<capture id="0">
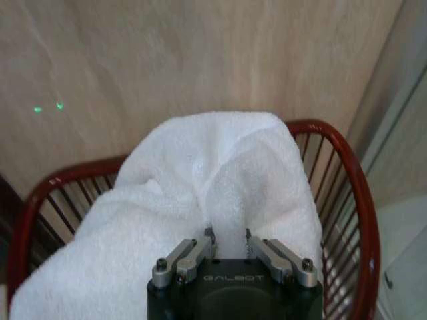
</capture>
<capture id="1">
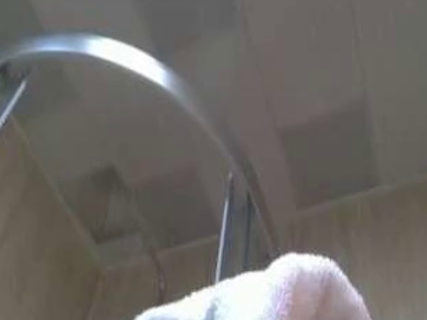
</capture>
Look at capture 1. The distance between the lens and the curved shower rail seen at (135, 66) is 112 centimeters.
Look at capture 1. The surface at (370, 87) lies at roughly 147 centimeters from the camera.
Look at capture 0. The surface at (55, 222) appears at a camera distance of 29 centimeters.
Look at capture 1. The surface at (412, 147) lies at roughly 155 centimeters from the camera.
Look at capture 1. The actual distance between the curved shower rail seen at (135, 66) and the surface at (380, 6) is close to 74 centimeters.
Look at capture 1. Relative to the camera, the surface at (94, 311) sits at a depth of 185 centimeters.
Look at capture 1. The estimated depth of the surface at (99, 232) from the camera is 153 centimeters.
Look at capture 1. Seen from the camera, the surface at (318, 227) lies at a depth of 165 centimeters.
